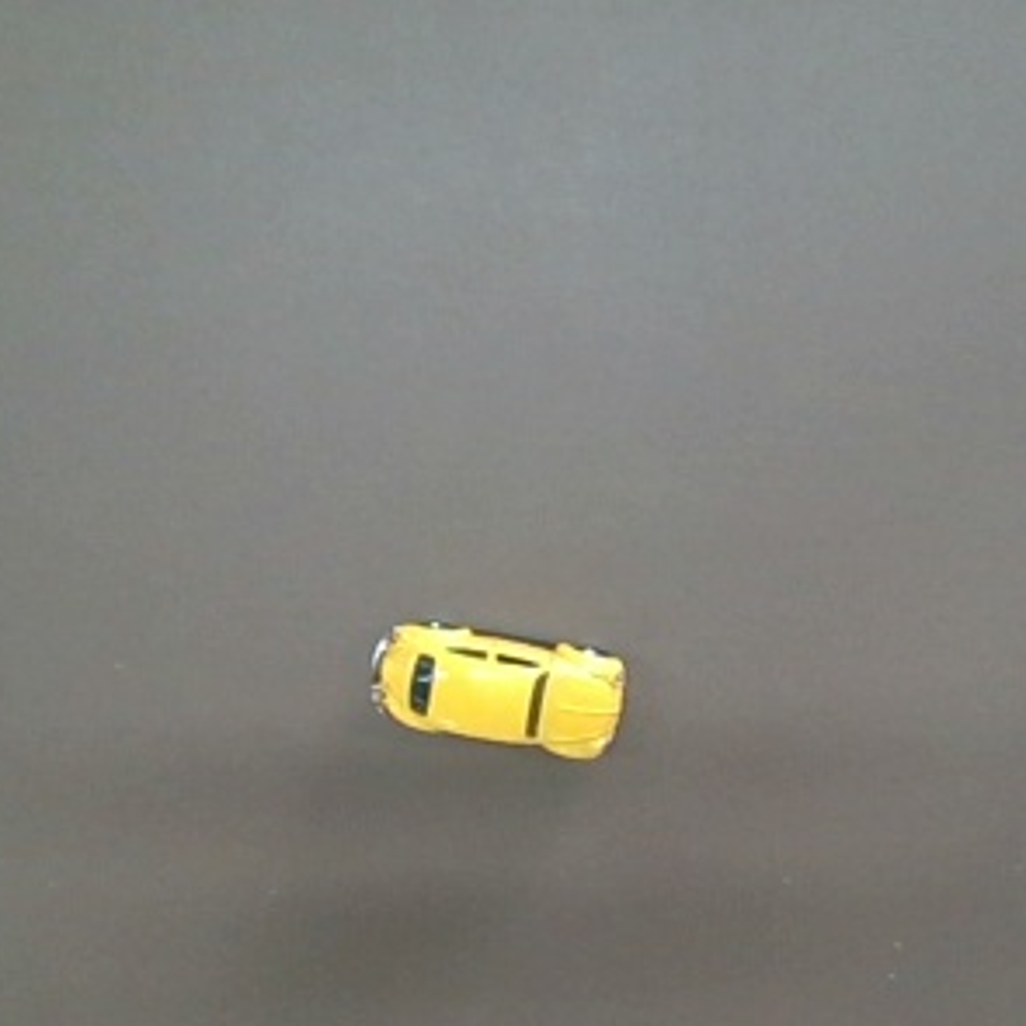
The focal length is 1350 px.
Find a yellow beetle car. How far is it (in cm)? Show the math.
Pixel: (453, 679)
Endpoints: (372, 664), (621, 710)
Apparent span = √((621 - 372)² + (710 - 664)²) = 253 px
Physical span ≈ 11.0 cm
Depth = focal length × physical span / apparent span = 1350 × 11.0 / 253 = 58.7 cm
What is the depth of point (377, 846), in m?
0.622
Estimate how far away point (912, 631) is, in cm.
60.0
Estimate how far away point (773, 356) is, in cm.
58.1
